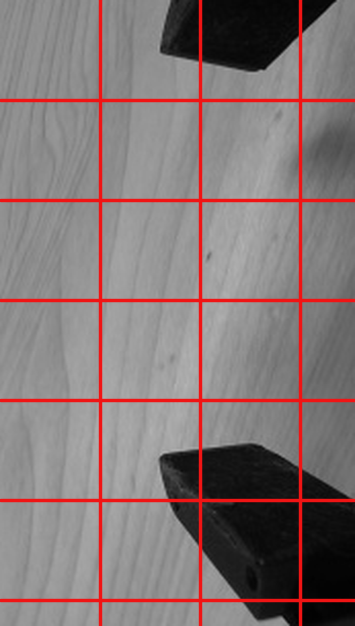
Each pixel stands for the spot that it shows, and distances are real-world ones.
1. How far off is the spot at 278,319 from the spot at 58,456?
92 millimeters.
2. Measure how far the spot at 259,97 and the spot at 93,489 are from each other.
131 millimeters.
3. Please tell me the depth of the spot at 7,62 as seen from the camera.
170 millimeters.
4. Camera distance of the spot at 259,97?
121 millimeters.
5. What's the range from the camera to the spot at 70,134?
154 millimeters.
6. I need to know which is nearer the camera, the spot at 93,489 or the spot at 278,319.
The spot at 278,319.
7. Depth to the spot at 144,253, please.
139 millimeters.
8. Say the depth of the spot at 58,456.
156 millimeters.
